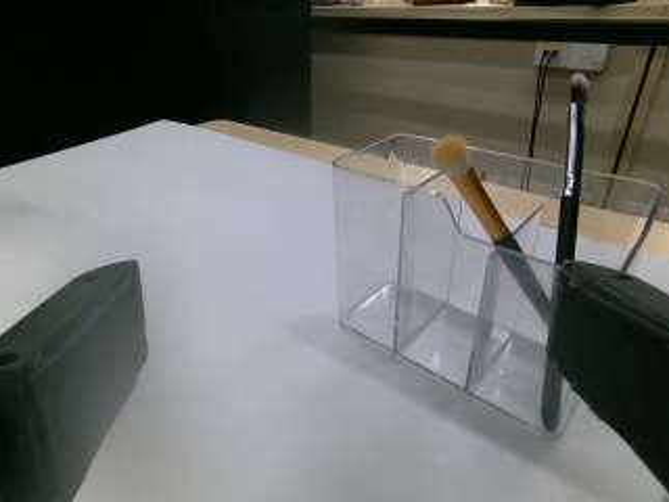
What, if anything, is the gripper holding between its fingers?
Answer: Nothing
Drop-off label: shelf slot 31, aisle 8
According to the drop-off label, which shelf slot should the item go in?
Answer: Shelf slot 31
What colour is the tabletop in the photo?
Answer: White
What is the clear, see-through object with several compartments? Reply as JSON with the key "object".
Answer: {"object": "organizer"}
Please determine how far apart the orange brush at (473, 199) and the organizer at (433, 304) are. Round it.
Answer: 0.06 metres
